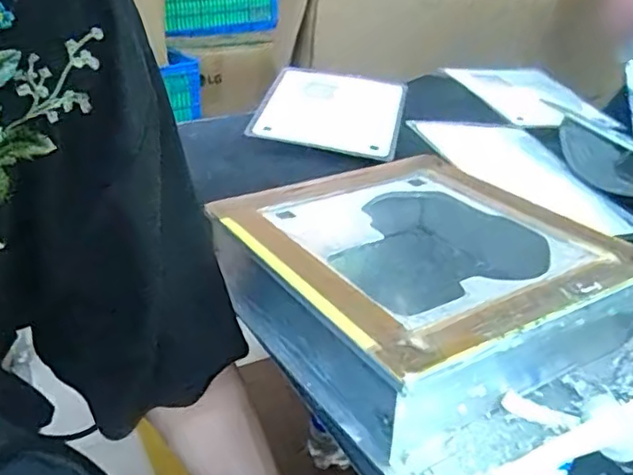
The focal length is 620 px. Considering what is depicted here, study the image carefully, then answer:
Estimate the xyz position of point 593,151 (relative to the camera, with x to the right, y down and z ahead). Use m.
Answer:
(0.235, -0.073, 0.535)

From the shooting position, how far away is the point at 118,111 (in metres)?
0.27

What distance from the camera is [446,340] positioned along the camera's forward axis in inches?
11.39

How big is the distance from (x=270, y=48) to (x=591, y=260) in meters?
2.34

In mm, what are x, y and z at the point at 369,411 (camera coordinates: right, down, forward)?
(26, 85, 302)

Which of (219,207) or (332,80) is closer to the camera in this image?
(219,207)

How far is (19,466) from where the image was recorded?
1.161 feet

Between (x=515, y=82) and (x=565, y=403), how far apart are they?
1.685ft

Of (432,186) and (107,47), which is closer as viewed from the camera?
(107,47)

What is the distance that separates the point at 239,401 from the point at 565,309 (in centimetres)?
23.5

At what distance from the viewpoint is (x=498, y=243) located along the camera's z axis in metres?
0.46

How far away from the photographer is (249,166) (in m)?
0.63

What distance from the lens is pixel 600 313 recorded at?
35.2 cm

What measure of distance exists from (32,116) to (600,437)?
28.3 centimetres

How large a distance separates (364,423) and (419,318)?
5.9 centimetres

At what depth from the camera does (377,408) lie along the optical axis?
29.5 cm

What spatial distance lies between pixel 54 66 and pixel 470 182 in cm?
31.0

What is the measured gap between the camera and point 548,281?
0.34 metres

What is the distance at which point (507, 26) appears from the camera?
2.927ft

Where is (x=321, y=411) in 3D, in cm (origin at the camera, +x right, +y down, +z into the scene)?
(0.2, 9.5, 33.5)

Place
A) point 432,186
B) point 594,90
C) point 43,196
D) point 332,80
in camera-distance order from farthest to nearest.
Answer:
point 594,90 → point 332,80 → point 432,186 → point 43,196

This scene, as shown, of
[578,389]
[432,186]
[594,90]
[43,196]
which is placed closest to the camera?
[43,196]

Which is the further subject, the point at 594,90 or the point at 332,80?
the point at 594,90
